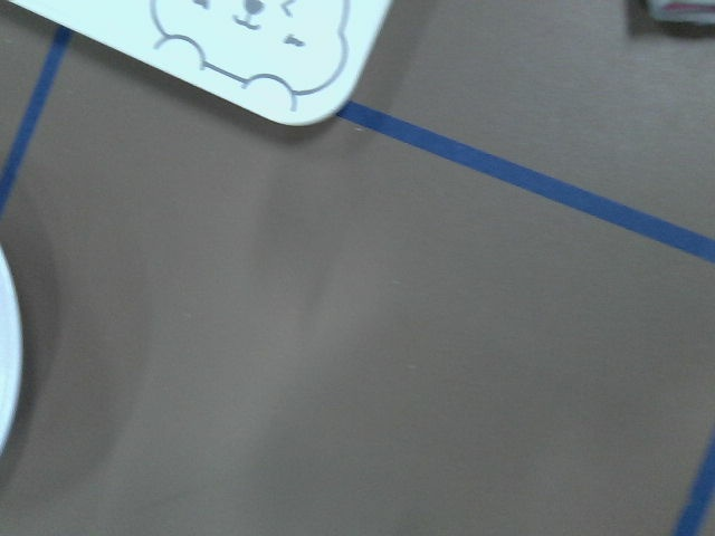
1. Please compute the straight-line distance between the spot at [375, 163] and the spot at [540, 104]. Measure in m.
0.086 m.
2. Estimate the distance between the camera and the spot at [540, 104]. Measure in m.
0.253 m.
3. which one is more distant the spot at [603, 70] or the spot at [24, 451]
The spot at [24, 451].
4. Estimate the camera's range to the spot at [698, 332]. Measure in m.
0.238 m.
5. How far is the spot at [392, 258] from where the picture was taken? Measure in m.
0.262 m.
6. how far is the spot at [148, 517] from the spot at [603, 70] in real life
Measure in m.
0.329 m.
